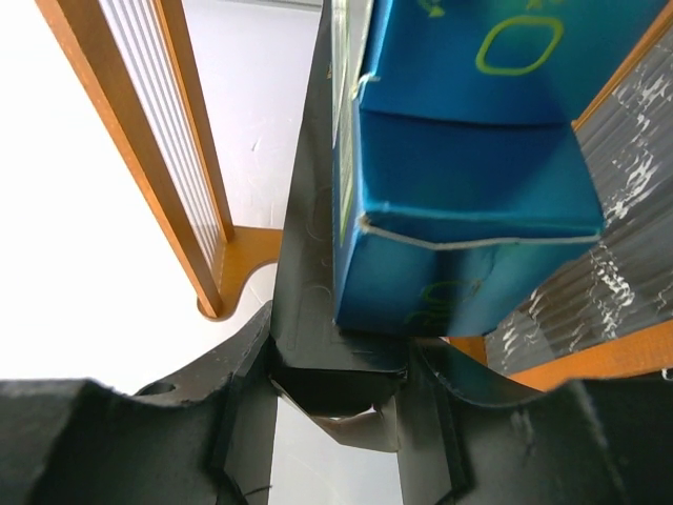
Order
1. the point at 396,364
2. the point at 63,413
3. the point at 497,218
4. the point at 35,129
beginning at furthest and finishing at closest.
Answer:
the point at 35,129 > the point at 396,364 > the point at 497,218 > the point at 63,413

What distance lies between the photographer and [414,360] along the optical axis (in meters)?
0.09

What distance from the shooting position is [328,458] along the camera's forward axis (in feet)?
1.89

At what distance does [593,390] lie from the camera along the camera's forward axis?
0.03m

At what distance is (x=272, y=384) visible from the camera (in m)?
0.11

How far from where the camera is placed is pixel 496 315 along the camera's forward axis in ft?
0.29

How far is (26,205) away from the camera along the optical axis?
0.51m

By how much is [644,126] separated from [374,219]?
27.3cm

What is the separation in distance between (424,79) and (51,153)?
0.59 metres

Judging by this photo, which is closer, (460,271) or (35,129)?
(460,271)

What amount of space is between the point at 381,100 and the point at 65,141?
0.57 metres

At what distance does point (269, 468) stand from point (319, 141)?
99mm

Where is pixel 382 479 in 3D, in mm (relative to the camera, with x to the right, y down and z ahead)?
(60, 319, 588)

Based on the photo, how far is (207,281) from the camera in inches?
14.24

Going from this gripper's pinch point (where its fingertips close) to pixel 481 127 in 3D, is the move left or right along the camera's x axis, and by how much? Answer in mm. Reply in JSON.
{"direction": "right", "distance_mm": 26}

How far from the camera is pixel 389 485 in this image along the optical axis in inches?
23.18

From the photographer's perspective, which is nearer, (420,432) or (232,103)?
(420,432)

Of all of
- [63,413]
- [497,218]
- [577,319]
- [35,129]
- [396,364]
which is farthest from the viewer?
[35,129]

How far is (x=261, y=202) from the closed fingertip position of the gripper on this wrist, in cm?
41.3

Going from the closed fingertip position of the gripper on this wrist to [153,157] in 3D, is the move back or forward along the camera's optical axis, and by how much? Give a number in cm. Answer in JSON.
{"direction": "forward", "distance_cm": 6.3}

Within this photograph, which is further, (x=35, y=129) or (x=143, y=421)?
(x=35, y=129)

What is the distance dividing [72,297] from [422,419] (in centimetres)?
57.5

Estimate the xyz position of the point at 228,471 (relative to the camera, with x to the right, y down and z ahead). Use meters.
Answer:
(-0.018, 0.035, 0.067)

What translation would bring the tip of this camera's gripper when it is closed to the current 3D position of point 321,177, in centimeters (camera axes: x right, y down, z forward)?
(-0.4, -4.5, -1.8)

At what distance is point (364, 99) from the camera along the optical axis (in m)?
0.07

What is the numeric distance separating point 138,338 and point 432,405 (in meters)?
0.55

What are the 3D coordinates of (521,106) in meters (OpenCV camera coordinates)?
(0.029, -0.025, 0.067)
